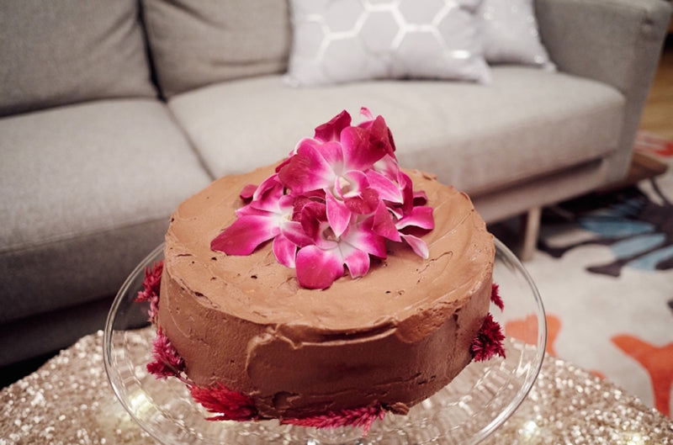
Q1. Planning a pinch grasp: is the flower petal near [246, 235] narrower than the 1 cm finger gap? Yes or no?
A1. No.

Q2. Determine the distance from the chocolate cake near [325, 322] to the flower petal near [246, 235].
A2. 10 cm.

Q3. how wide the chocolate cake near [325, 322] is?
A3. 23 cm.

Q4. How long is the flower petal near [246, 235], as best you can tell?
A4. 5 cm.

